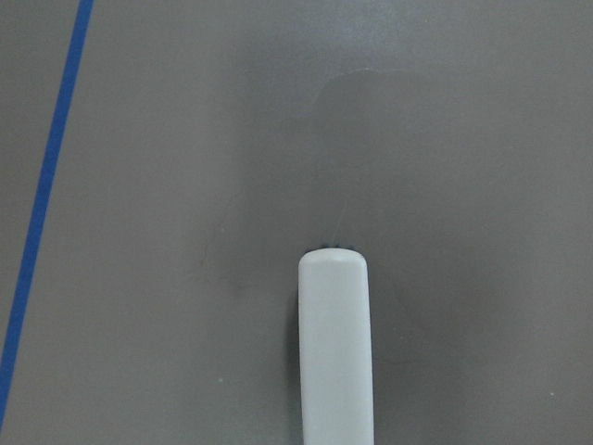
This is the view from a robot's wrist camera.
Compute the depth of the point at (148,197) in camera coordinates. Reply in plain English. Approximately 29.7 cm.
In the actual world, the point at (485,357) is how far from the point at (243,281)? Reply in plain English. It comes to 17.1 cm.
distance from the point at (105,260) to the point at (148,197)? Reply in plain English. Around 5.3 cm, point to point.
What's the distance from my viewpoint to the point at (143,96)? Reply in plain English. Its depth is about 30.0 cm.
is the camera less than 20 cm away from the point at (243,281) no
